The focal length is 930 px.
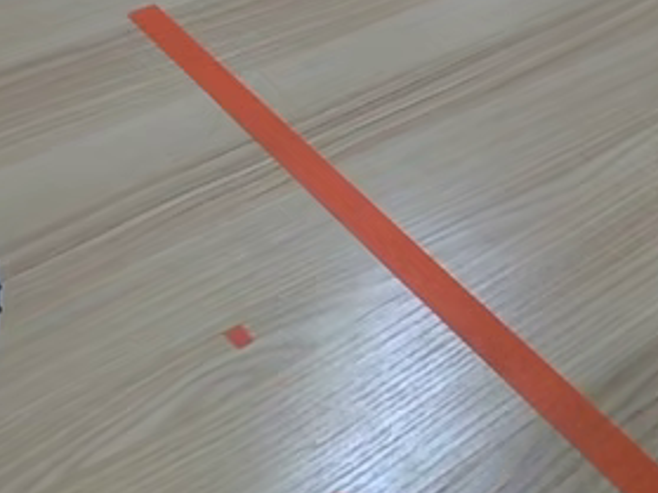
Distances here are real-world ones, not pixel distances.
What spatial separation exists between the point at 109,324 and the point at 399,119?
0.187 meters

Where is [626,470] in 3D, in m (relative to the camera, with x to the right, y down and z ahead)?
(0.107, 0.081, 0.338)

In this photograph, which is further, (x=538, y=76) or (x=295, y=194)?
(x=538, y=76)

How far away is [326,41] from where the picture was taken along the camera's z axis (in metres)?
0.518

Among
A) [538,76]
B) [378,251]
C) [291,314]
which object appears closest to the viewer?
[291,314]

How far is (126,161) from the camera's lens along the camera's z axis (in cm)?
44.0

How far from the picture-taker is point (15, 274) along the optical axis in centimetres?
38.7

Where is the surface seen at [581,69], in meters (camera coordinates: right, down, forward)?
(0.137, -0.097, 0.511)

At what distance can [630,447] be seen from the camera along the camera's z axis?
0.346 metres

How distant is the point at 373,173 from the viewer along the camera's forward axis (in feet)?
1.455

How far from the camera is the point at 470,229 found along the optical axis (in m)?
0.420

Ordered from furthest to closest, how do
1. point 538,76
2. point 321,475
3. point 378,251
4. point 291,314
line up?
point 538,76 > point 378,251 > point 291,314 > point 321,475

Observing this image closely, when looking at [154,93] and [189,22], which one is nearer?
[154,93]

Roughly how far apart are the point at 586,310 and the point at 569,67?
17.6 centimetres

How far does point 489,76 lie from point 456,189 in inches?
3.72

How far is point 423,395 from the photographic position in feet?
1.169

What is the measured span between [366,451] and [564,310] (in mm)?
110

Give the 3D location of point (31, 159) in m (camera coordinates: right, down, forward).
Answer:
(-0.143, -0.042, 0.438)

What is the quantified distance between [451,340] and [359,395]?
0.154ft

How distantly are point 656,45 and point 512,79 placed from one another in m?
0.095

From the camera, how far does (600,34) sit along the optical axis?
0.537m

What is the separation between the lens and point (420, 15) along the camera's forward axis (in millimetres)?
540

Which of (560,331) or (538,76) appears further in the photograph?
(538,76)
